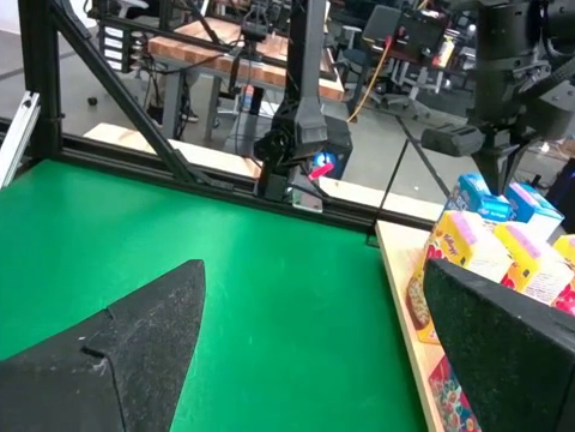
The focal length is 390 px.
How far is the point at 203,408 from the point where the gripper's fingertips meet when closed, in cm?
27.8

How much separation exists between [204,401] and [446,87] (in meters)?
4.11

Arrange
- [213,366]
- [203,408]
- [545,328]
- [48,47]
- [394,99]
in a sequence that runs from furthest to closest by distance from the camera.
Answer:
[394,99] → [48,47] → [213,366] → [203,408] → [545,328]

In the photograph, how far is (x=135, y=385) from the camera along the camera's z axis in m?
0.07

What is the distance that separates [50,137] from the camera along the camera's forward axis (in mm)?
579

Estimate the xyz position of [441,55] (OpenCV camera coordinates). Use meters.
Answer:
(1.408, -1.463, 3.521)

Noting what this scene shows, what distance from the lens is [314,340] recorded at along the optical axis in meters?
0.42

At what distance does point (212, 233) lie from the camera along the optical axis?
54.2 cm

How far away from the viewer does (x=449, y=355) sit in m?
0.09

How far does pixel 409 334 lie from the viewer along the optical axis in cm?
40.7

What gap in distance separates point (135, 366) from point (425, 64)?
3939 mm

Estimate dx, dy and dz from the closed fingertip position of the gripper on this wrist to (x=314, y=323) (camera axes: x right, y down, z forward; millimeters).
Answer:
(20, 105, 336)

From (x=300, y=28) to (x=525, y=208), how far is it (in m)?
0.37

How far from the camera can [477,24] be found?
37.6 cm

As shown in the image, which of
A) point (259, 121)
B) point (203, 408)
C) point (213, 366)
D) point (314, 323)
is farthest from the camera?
point (259, 121)

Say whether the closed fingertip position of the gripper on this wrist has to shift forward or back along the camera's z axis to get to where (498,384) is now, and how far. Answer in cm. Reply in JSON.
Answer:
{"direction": "back", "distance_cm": 3.3}

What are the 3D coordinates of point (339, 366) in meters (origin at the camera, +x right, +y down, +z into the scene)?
(0.054, 0.155, 0.403)

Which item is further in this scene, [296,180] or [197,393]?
[296,180]

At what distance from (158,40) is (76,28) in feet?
3.66

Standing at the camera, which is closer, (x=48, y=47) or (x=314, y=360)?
(x=314, y=360)

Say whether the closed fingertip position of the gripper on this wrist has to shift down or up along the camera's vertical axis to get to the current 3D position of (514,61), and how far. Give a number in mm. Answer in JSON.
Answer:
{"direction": "up", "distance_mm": 164}

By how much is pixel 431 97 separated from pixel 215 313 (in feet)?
13.16

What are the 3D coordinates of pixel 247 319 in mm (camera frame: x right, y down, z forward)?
(-44, 113, 426)

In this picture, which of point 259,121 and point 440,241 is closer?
point 440,241

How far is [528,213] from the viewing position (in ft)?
1.52

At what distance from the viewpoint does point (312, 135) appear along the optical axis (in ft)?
1.85

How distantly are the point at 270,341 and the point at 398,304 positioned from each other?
15.4cm
